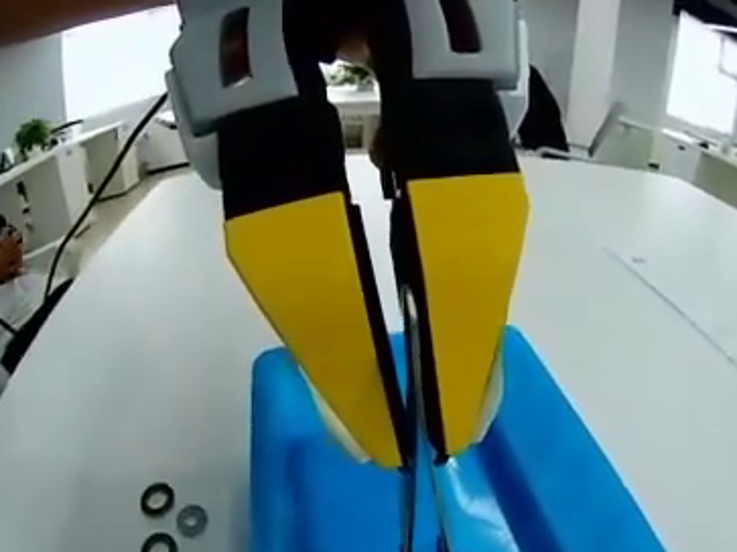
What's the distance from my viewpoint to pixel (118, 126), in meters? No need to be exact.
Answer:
3.46 m.
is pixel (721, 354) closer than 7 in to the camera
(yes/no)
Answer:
No.
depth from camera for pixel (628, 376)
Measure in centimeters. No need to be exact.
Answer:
23 cm.
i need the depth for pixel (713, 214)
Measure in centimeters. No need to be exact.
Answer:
62 cm.
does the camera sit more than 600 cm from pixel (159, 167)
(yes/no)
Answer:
No.
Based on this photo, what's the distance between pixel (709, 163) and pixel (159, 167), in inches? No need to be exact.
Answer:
196 in.
